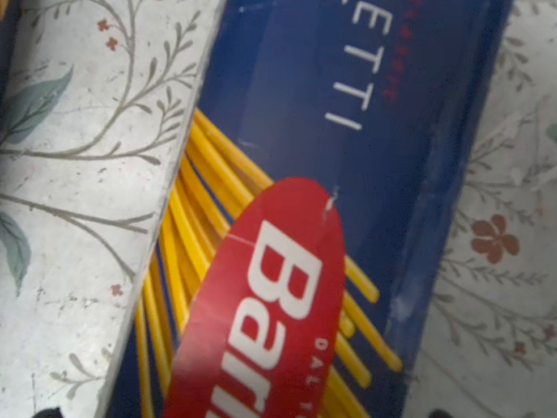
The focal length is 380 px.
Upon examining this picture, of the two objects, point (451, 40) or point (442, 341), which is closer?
point (451, 40)

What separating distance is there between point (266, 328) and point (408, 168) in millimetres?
44

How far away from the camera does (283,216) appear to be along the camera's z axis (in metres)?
0.080

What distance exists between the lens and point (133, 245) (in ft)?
0.396

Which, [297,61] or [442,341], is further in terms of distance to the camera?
[442,341]

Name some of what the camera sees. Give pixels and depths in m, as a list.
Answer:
- narrow Barilla box (307,236): 0.080 m

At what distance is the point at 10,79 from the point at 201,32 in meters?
0.066

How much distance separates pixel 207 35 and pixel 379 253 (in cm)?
8.7

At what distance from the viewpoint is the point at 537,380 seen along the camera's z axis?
0.407 feet

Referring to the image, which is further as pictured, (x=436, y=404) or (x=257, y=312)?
(x=436, y=404)

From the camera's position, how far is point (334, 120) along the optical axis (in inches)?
3.30

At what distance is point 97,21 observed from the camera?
0.404ft

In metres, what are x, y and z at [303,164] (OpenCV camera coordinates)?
(0.005, -0.009, 0.082)

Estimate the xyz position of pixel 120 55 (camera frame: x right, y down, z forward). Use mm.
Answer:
(-53, -48, 123)

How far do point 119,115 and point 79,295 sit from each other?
0.057 meters

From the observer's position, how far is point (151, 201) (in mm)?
122

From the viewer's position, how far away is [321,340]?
7.8 centimetres

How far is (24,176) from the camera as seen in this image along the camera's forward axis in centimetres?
12.0
